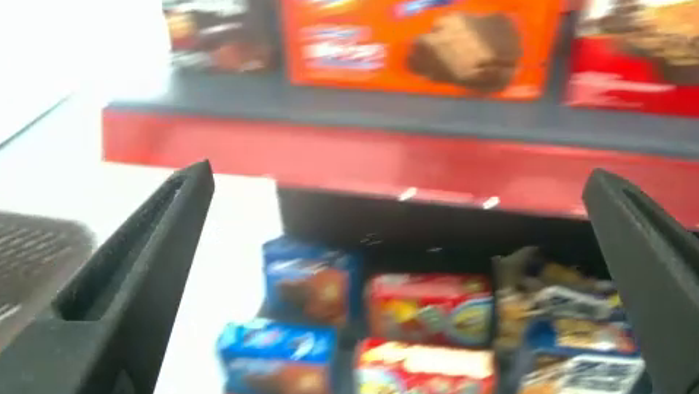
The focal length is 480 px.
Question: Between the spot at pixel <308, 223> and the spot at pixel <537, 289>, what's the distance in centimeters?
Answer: about 32.0 centimeters

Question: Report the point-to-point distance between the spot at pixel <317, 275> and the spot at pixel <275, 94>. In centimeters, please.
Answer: about 32.4 centimeters

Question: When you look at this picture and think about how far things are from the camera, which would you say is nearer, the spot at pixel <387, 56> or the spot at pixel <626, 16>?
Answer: the spot at pixel <626, 16>

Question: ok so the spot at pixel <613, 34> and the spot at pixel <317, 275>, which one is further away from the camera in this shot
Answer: the spot at pixel <317, 275>

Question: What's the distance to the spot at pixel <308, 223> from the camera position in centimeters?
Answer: about 69.3 centimeters

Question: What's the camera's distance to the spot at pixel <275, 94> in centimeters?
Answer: about 34.9 centimeters

